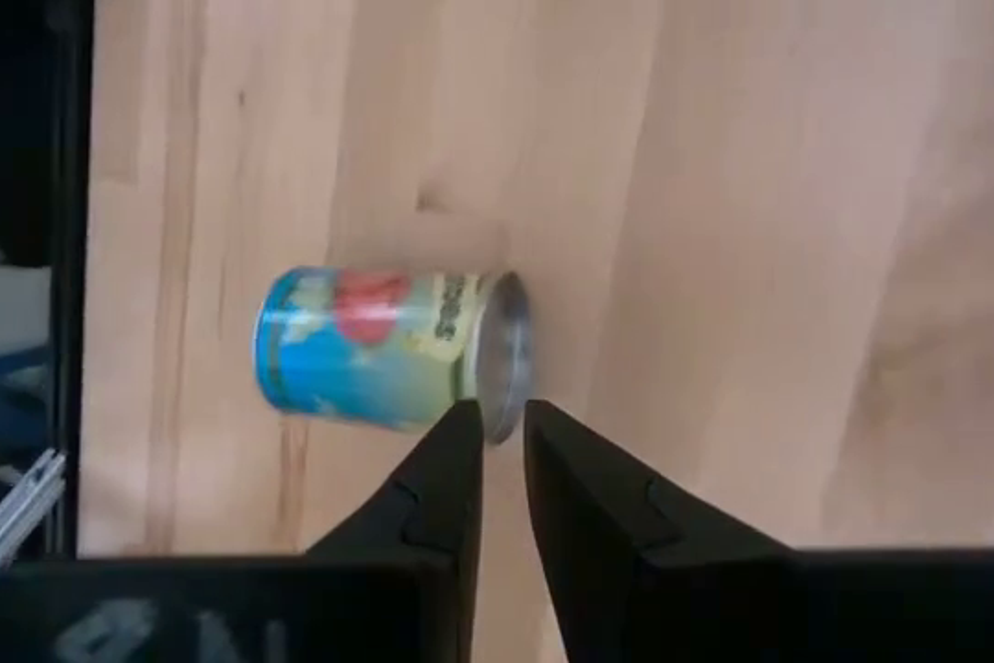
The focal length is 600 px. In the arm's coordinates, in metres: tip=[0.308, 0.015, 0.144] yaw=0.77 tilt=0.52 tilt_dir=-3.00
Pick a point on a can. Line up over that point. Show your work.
Can: pixel (383, 343)
Spot straight below the gripper: (634, 356)
Offset right in the picture: about -0.081 m
Offset up in the picture: about 0.007 m
Picture right, in the arm's axes = (cos(yaw), sin(yaw)) = (cos(0.77), sin(0.77)) = (0.718, 0.696)
Picture up, in the arm's axes = (-sin(yaw), cos(yaw)) = (-0.696, 0.718)
Move = offset right * picture right + offset up * picture up = -0.081 * (0.718, 0.696) + 0.007 * (-0.696, 0.718) = (-0.063, -0.051) m
Goal = tip + move = (0.308, 0.015) + (-0.063, -0.051) = (0.245, -0.036) m
Distance to move = sqrt((-0.063)^2 + (-0.051)^2) = 0.081 m
Lined up to begin with (within 0.02 m)? 0.081 >= 0.02, so no
